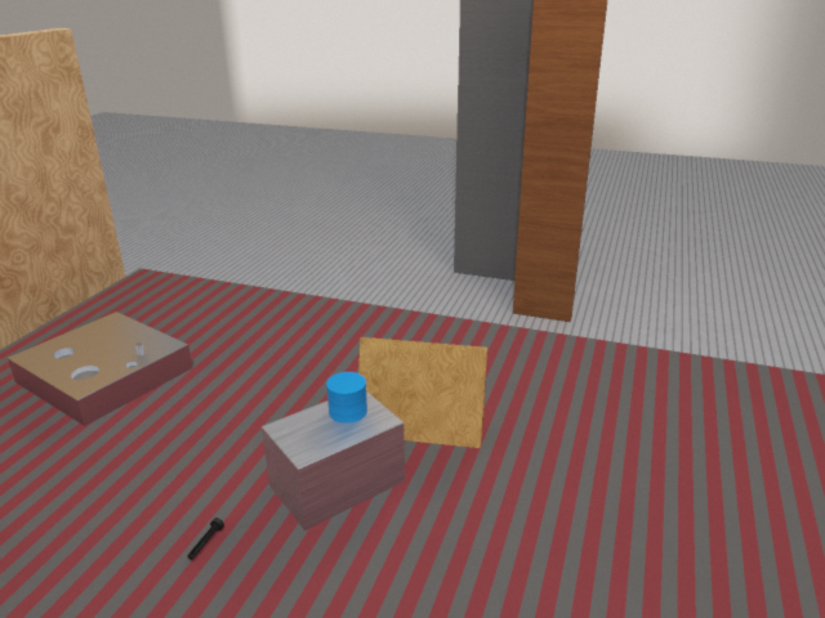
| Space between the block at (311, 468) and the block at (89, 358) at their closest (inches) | 7.5 in |
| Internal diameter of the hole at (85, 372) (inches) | 1.0 in |
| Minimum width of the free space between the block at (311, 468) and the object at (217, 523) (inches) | 1.8 in |
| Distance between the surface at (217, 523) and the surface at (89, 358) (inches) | 10.3 in |
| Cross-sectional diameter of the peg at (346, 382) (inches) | 1.2 in |
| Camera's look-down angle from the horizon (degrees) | 27° |
